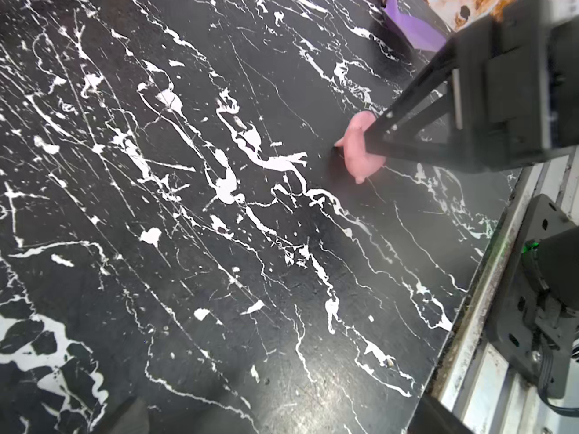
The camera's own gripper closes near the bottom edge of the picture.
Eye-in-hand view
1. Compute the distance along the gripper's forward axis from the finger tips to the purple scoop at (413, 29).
34.5 centimetres
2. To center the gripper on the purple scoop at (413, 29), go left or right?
Right
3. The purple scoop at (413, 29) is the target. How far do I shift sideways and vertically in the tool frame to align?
Right 15.1 centimetres / up 14.3 centimetres
